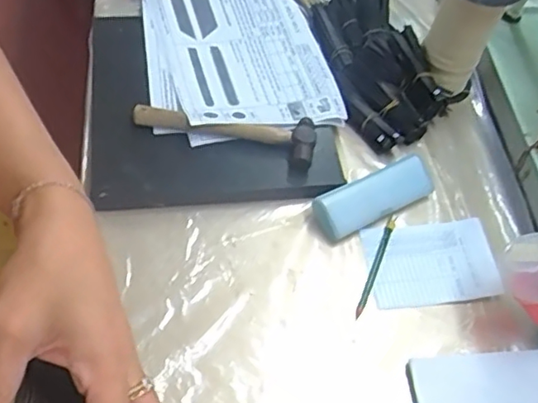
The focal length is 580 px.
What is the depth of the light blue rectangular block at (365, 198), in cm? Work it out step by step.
Endpoints: (316, 224), (426, 168)
True span ≈ 14.7 cm
Span in pixels = sqrt((426 - 316)^2 + (224 - 168)^2) = 123 px
Distance = focal length * true span / span in pixels = 580 * 14.7 / 123 = 69.3 cm
